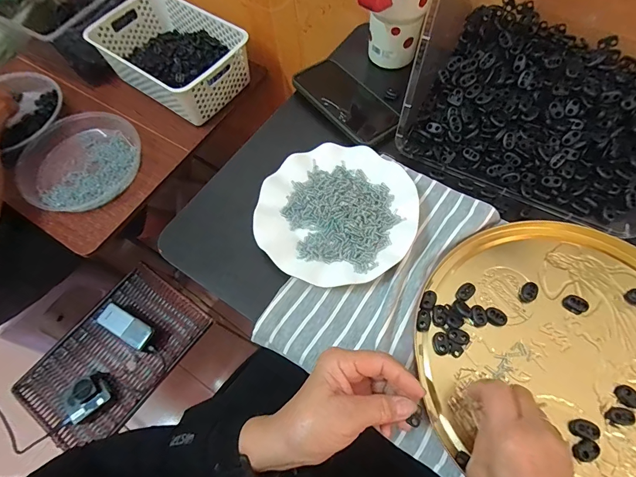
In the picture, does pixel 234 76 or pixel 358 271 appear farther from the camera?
pixel 234 76

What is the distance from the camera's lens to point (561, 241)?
0.403 meters

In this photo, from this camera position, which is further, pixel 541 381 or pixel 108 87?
pixel 108 87

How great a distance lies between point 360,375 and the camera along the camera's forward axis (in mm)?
302

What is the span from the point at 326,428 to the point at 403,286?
0.180 meters

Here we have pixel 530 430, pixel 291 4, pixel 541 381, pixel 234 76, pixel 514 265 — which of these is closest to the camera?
pixel 530 430

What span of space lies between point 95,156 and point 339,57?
1.842ft

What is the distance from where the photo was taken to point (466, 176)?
1.481 feet

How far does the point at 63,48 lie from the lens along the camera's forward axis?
80.5cm

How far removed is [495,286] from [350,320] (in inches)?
6.37

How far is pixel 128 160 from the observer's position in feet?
2.492

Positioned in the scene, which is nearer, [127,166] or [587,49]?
[587,49]

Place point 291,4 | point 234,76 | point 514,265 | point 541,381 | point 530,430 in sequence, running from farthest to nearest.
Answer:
point 234,76, point 291,4, point 514,265, point 541,381, point 530,430

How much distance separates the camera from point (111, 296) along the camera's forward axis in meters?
0.872

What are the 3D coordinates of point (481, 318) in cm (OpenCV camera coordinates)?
(16.9, 8.3, 36.7)

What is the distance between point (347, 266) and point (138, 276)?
67.1cm

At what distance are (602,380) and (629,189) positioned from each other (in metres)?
0.221

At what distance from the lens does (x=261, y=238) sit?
0.407m

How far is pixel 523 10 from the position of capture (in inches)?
16.48

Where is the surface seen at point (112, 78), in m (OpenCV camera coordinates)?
(-0.493, -0.383, 0.882)

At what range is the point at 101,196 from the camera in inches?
28.39

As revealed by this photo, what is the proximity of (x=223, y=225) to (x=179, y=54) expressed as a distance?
0.494 m

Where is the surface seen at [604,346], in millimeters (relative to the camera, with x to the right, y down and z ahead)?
(286, 108, 353)
